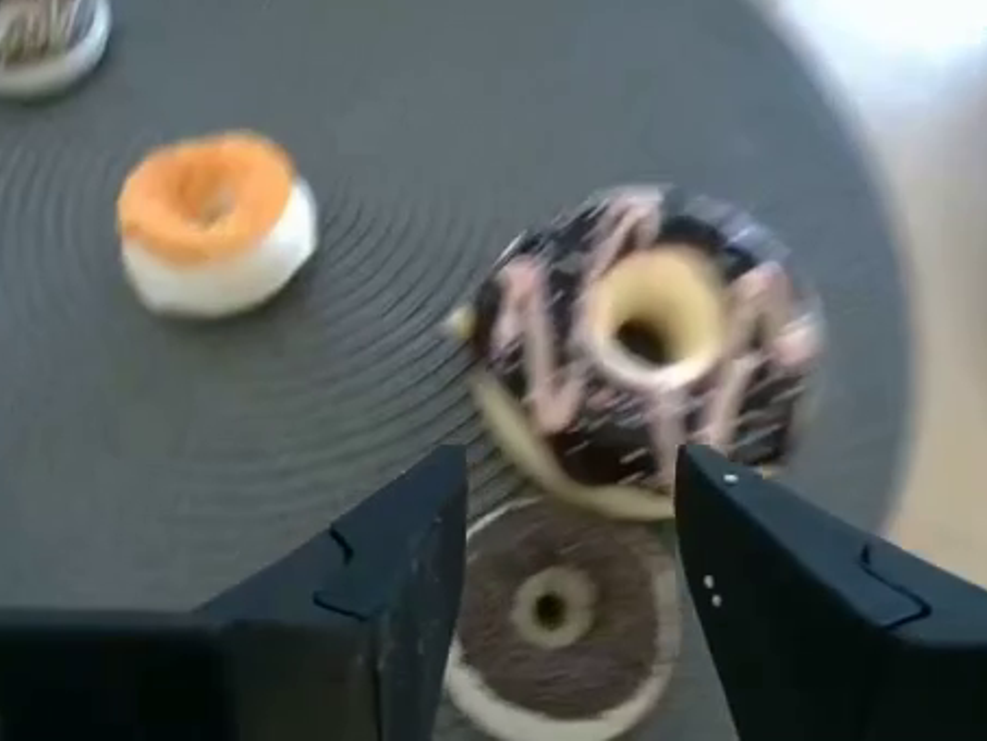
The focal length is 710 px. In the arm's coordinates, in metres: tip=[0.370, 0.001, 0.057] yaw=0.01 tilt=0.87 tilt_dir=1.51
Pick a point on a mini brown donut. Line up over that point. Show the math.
Mini brown donut: pixel (554, 609)
Going straight down, the gripper lands at: (516, 566)
Offset right in the picture ~ 0.008 m
Offset up in the picture ~ -0.009 m
Picture right, in the arm's axes = (cos(yaw), sin(yaw)) = (cos(0.01), sin(0.01)) = (1.000, 0.010)
Picture up, in the arm's axes = (-sin(yaw), cos(yaw)) = (-0.010, 1.000)
Move = offset right * picture right + offset up * picture up = 0.008 * (1.000, 0.010) + (-0.009) * (-0.010, 1.000) = (0.008, -0.009) m
Goal = tip + move = (0.370, 0.001) + (0.008, -0.009) = (0.378, -0.008) m
Length of the move = sqrt(0.008**2 + (-0.009)**2) = 0.012 m
Lined up before the move (within 0.02 m)? 0.012 < 0.02, so yes
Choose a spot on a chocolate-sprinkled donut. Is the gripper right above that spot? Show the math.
Chocolate-sprinkled donut: pixel (643, 365)
Going straight down, the gripper lands at: (516, 566)
Offset right in the picture ~ 0.025 m
Offset up in the picture ~ 0.038 m
Picture right, in the arm's axes = (cos(yaw), sin(yaw)) = (cos(0.01), sin(0.01)) = (1.000, 0.010)
Picture up, in the arm's axes = (-sin(yaw), cos(yaw)) = (-0.010, 1.000)
Move = offset right * picture right + offset up * picture up = 0.025 * (1.000, 0.010) + 0.038 * (-0.010, 1.000) = (0.025, 0.038) m
Goal = tip + move = (0.370, 0.001) + (0.025, 0.038) = (0.395, 0.039) m
Length of the move = sqrt(0.025**2 + 0.038**2) = 0.045 m
Lined up (within 0.02 m)? 0.045 >= 0.02, so no
